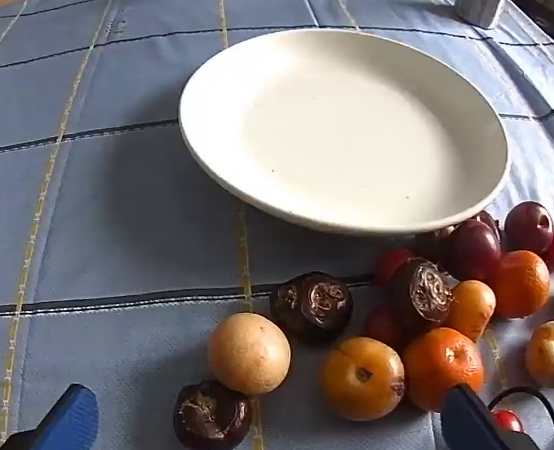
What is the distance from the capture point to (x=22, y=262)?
0.858ft

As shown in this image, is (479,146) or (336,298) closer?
(336,298)

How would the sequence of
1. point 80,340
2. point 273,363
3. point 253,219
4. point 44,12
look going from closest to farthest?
point 273,363 → point 80,340 → point 253,219 → point 44,12

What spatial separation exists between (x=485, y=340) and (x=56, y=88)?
0.45 metres

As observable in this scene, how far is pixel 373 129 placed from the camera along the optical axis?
0.33m

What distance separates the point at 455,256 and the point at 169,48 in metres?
0.36

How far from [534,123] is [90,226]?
439 mm

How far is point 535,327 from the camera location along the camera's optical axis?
248mm

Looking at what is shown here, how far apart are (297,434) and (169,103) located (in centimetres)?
29.3

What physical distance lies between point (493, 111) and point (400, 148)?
93 mm

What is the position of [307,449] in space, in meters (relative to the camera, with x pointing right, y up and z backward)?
(0.017, -0.120, -0.203)

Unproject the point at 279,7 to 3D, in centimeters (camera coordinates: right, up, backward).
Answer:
(0.4, 28.0, -48.7)

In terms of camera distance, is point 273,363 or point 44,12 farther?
point 44,12

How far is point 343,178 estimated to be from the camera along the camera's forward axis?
295 mm

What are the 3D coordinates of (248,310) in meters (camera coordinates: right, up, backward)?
(-0.017, -0.052, -0.250)

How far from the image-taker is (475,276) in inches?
9.24

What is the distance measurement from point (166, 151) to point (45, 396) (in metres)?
0.20

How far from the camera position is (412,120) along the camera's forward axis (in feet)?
1.13

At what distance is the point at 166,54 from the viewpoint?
0.41 m

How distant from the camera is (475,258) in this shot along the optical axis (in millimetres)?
233

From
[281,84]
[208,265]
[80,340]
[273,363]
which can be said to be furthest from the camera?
[281,84]

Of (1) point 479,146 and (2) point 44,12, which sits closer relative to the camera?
(1) point 479,146

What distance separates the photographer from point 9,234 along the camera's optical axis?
274 mm
